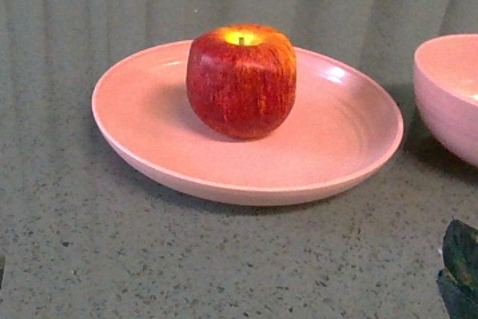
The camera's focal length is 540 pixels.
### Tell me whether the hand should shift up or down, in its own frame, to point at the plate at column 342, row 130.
down

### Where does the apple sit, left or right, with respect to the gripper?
right

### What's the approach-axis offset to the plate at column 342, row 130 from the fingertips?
around 223 mm

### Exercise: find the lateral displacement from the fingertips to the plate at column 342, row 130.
110 mm to the right

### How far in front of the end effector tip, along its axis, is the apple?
around 204 mm

